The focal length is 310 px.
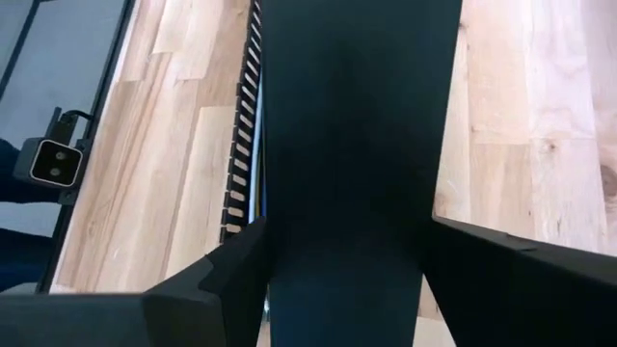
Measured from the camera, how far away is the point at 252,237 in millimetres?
86

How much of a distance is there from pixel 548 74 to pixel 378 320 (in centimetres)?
26.4

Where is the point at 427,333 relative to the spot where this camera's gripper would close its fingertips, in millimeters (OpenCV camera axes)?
(77, 99, 120)

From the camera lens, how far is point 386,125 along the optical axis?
3.24 inches

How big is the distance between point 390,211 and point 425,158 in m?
0.02

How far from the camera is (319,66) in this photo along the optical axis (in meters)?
0.08

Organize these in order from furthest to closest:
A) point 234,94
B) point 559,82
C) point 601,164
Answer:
point 234,94 > point 559,82 > point 601,164

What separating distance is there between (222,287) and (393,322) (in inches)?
2.62

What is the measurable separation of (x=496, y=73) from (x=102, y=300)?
0.31 metres

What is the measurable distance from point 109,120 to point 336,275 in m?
0.38

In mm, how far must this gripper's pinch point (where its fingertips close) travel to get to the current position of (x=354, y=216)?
20

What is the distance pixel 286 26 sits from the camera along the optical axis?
0.247 feet

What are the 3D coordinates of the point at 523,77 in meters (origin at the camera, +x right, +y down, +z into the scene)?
(0.179, -0.081, 0.258)

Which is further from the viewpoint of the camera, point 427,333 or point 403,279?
point 427,333

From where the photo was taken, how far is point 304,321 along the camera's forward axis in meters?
0.10

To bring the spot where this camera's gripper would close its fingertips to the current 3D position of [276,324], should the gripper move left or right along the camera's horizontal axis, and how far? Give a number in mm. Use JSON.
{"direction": "left", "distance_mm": 22}

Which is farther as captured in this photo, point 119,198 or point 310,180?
point 119,198

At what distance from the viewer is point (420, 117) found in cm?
8.1

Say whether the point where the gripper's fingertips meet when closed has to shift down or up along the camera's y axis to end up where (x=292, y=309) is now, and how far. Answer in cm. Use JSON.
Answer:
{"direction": "down", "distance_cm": 2.6}

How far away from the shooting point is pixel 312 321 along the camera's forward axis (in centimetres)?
10.4

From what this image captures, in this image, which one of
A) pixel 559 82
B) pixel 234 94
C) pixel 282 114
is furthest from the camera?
pixel 234 94

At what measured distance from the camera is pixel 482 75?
0.27 metres

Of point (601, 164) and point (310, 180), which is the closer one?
point (310, 180)

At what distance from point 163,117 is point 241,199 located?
0.15 m

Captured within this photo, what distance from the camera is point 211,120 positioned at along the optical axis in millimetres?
332

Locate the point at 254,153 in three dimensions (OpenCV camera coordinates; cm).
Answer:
(-5.1, -2.0, 29.0)

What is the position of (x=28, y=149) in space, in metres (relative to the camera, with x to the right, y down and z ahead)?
(-0.291, -0.026, 0.319)
